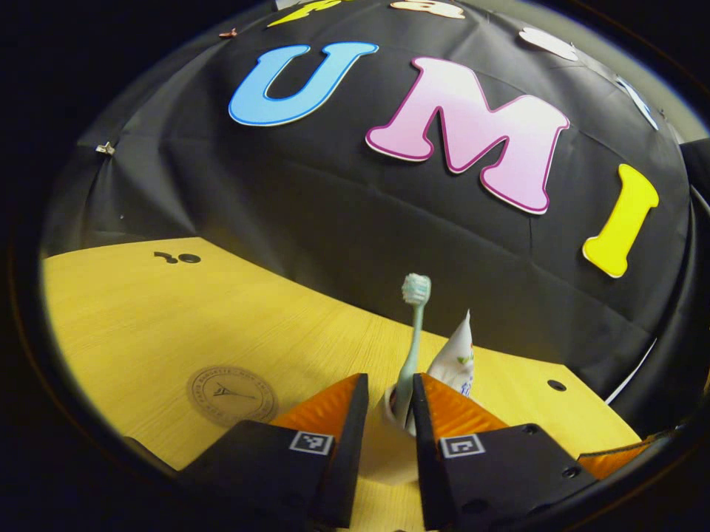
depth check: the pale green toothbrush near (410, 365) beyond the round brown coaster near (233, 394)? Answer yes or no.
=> no
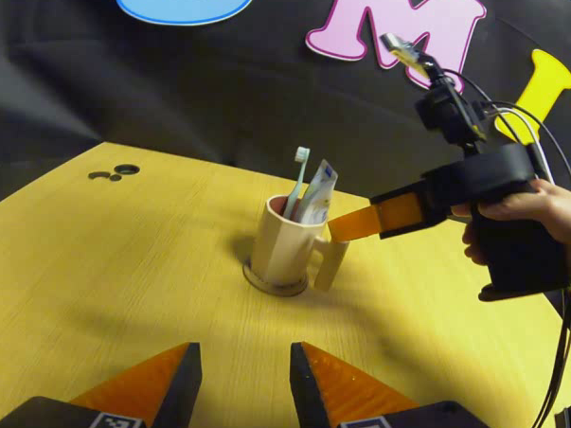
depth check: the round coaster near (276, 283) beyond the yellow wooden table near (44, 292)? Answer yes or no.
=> yes
